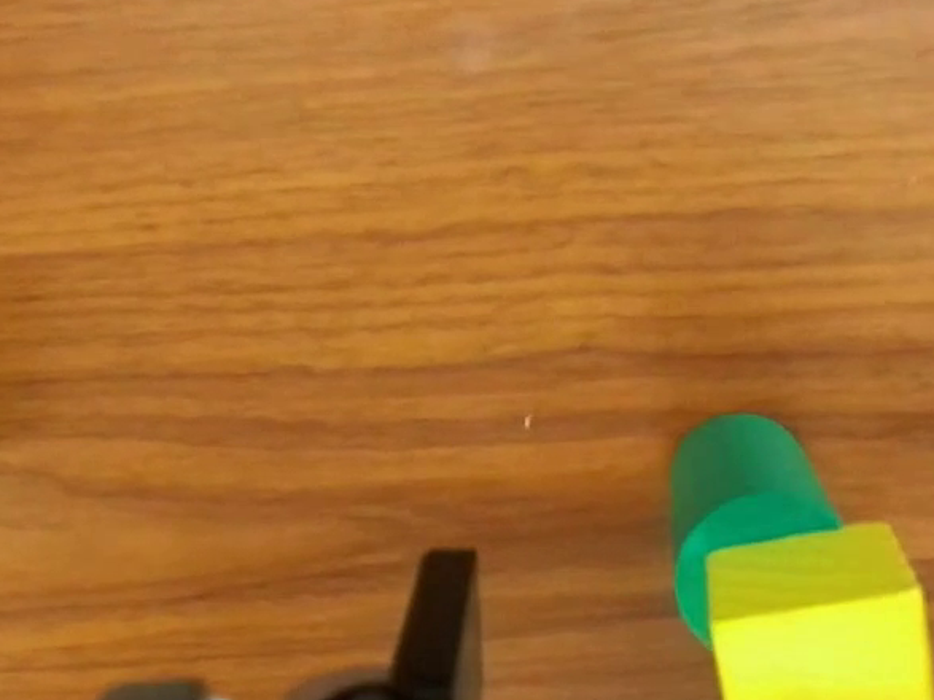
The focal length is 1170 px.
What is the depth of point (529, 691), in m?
0.265
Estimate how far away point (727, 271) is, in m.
0.244
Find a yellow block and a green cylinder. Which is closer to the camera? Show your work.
Yellow block: pixel (820, 626), depth ≈ 16.6 cm
Green cylinder: pixel (750, 498), depth ≈ 19.7 cm
Depths: 16.6 < 19.7
Closer: yellow block
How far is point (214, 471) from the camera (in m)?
0.256
